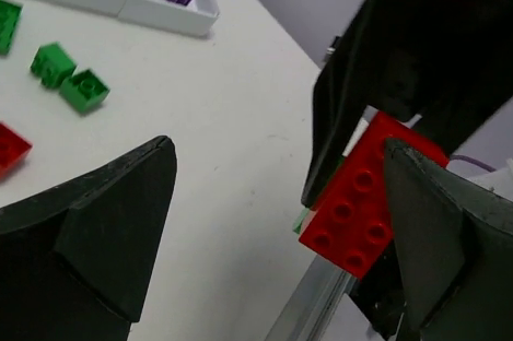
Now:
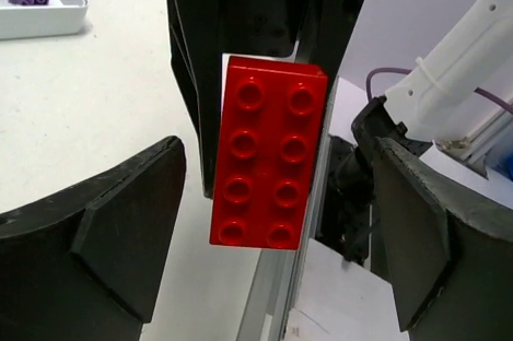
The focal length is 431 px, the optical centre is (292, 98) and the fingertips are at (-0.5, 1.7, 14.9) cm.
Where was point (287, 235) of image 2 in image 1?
[359, 263]
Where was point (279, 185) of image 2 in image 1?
[373, 223]
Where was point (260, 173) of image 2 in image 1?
[364, 208]
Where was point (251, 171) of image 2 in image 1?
[357, 202]
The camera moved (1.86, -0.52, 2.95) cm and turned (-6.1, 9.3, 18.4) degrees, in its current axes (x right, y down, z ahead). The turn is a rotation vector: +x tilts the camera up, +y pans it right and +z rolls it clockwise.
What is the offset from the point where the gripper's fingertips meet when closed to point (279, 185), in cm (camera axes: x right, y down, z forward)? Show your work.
Same point in image 1: (373, 223)
Lens distortion: small
Corrected for the turn = (373, 223) rotated by (6.1, -9.3, -18.4) degrees = (329, 154)
Parallax in x = 329 − 279 = 50 px
Pixels from centre = 329 − 292 = 37 px
Depth = (focal length × move right − pixels from centre × move ahead) ÷ parallax = (431 × 1.86 − 37 × 2.95) ÷ 50 = (801.66 − 109.15) ÷ 50 = 692.51 ÷ 50 = 13.9 cm
Right of the camera = (x − centre x) × depth ÷ focal length = (279 − 292) × 13.9 ÷ 431 = -0.4 cm
Down from the camera = (y − centre y) × depth ÷ focal length = (185 − 98) × 13.9 ÷ 431 = 2.8 cm
Offset = (right, down, depth) − fingertips = (-0.4, 2.8, 13.9) − (-0.5, 1.7, 14.9) = (0.1, 1.1, -1.0) cm
Between the fingers? yes
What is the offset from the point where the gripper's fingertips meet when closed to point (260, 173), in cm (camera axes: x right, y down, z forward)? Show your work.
Same point in image 1: (364, 208)
Lens distortion: small
Corrected for the turn = (364, 208) rotated by (6.1, -9.3, -18.4) degrees = (316, 143)
Parallax in x = 316 − 260 = 56 px
Pixels from centre = 316 − 292 = 24 px
Depth = (focal length × move right − pixels from centre × move ahead) ÷ parallax = (431 × 1.86 − 24 × 2.95) ÷ 56 = (801.66 − 70.8) ÷ 56 = 730.86 ÷ 56 = 13.1 cm
Right of the camera = (x − centre x) × depth ÷ focal length = (260 − 292) × 13.1 ÷ 431 = -1.0 cm
Down from the camera = (y − centre y) × depth ÷ focal length = (173 − 98) × 13.1 ÷ 431 = 2.3 cm
Offset = (right, down, depth) − fingertips = (-1.0, 2.3, 13.1) − (-0.5, 1.7, 14.9) = (-0.5, 0.6, -1.8) cm
Between the fingers? maybe
